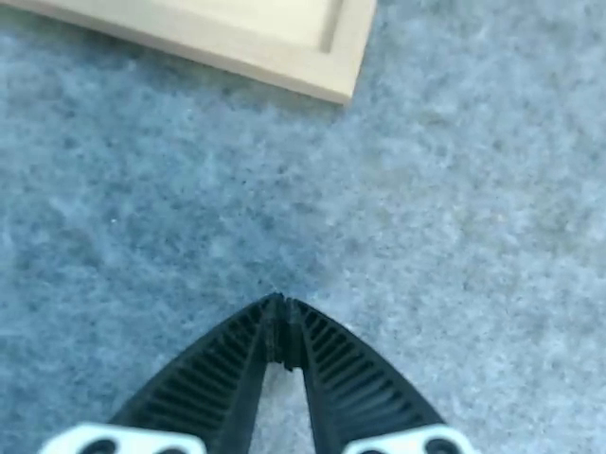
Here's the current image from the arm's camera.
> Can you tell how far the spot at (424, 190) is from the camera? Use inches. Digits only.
5.2
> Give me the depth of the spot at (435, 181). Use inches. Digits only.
5.2
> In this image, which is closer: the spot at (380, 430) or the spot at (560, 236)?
spot at (380, 430)
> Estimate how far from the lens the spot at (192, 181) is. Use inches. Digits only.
4.9
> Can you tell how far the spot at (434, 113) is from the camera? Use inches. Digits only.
5.2
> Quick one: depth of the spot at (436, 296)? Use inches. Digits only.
5.2
